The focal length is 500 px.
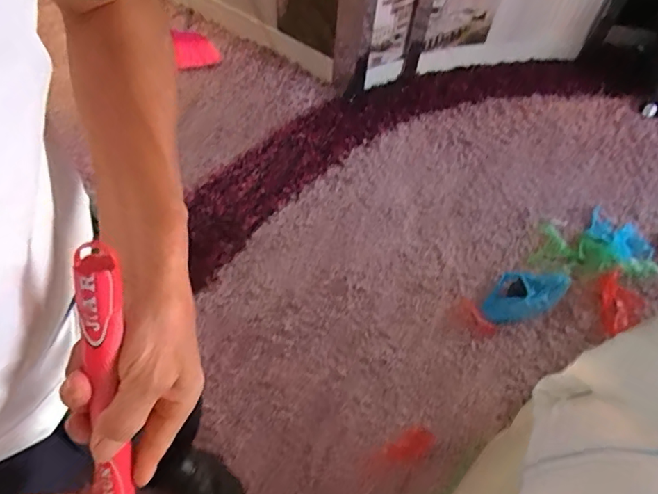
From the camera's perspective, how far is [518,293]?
132.3 cm

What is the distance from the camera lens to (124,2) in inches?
13.31

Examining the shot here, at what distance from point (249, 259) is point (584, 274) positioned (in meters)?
0.92

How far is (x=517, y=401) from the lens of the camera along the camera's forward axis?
1.18m

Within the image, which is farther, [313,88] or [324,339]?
[313,88]

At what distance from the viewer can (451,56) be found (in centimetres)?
183.2

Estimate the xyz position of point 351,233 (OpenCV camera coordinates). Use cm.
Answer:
(6.7, -4.0, 144.7)

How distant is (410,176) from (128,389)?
4.518 ft

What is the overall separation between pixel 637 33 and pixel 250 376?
5.450 feet

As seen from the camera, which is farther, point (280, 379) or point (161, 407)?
point (280, 379)

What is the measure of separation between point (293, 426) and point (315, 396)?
0.08m

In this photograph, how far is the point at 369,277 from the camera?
1357mm

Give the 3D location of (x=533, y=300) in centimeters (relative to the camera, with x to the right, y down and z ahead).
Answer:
(53.5, 13.8, 129.7)

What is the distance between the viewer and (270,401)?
1173 millimetres

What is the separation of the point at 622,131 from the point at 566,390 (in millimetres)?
1249

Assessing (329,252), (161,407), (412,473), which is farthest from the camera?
(329,252)

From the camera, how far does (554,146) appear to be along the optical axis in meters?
1.61

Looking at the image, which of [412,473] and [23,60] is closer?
[23,60]

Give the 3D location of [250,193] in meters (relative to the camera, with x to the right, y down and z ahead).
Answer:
(-0.234, -0.161, 1.508)

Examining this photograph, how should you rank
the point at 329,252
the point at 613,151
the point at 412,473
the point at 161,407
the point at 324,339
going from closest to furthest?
the point at 161,407, the point at 412,473, the point at 324,339, the point at 329,252, the point at 613,151

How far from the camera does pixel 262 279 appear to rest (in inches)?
52.94

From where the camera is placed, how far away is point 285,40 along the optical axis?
1.78 metres
